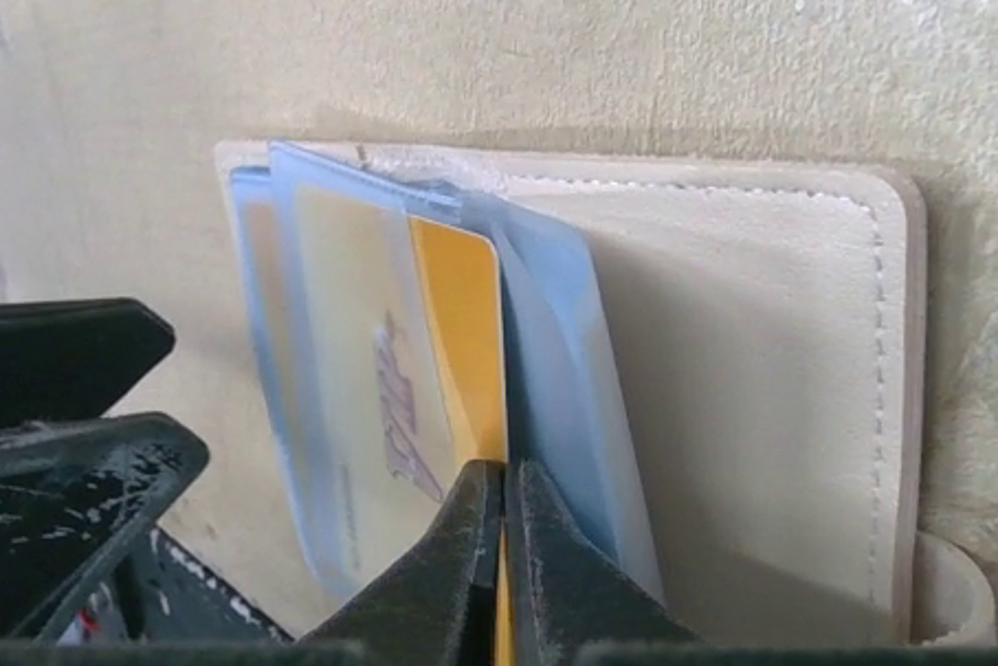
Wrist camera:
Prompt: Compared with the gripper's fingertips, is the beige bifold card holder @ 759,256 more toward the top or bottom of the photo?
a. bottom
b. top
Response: b. top

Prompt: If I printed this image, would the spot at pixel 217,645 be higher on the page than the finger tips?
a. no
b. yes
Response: a. no

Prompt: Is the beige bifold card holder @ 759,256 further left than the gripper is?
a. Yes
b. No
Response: b. No

